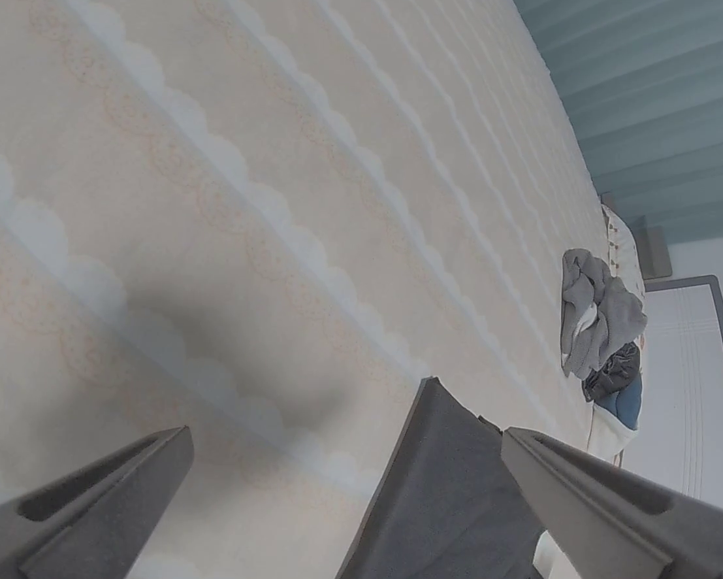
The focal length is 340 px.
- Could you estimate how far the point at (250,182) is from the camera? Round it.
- Around 15 cm.
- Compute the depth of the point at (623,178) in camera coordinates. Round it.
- Around 132 cm.
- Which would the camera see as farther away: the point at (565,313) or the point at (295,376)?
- The point at (565,313).
